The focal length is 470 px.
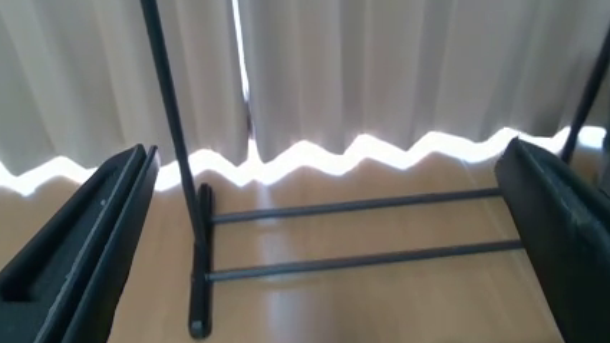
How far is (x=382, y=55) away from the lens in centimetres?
103.6

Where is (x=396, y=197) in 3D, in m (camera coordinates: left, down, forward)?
(-0.212, 0.059, 1.109)

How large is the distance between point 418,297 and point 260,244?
0.339 m

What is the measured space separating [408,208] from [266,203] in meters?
0.327

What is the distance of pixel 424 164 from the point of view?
3.904ft

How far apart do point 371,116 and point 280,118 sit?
22.0 centimetres

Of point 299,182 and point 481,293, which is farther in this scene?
point 299,182

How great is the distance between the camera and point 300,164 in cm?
119.4

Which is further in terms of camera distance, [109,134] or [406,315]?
[109,134]

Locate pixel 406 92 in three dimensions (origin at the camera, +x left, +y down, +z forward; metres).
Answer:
(-0.229, -0.180, 1.079)

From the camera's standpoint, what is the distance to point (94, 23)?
0.947m

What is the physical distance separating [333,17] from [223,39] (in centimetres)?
22.9

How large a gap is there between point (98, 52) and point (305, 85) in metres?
0.451

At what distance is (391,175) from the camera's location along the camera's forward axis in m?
1.162

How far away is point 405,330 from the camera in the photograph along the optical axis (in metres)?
0.839

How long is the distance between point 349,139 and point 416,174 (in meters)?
0.185

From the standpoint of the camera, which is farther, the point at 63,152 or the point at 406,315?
the point at 63,152

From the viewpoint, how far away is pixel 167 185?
1148 mm

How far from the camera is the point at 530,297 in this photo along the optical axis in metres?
0.882

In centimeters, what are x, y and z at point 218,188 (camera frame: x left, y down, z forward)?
(21.2, 4.1, 114.7)

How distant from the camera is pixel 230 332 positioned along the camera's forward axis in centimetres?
84.7
